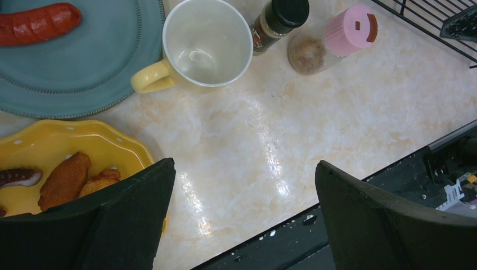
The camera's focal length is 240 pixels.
**Question:** In a copy of this image mirrored top-to-bottom, is the yellow mug located at 207,42 to the right or left of the sausage located at 35,25?
**Answer:** right

**Question:** In a horizontally flipped copy of this photo, is the sausage located at 35,25 to the left or right of the yellow mug located at 207,42?
**Answer:** right

**Question:** Suppose a sheet of paper hides the photo's right half. Would most of the yellow bowl located at 39,147 be hidden?
**Answer:** no

